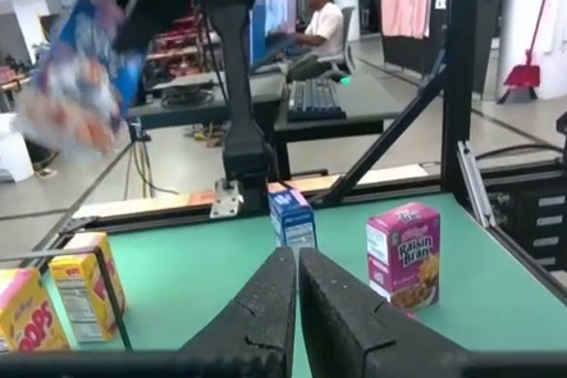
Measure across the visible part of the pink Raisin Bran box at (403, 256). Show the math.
Actual span ≈ 8.2 cm
Edges: (367, 256), (438, 256)
Apparent span = 438 − 367 = 71 px
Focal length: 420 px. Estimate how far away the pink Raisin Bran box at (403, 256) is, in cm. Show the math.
Distance = focal length × actual span / apparent span = 420 × 8.2 / 71 = 48.5 cm
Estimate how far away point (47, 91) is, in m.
0.30
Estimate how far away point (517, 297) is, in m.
0.49
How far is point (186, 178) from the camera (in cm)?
339.3
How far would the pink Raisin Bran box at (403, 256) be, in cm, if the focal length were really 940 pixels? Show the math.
Distance = focal length × actual span / apparent span = 940 × 8.2 / 71 = 108.6 cm
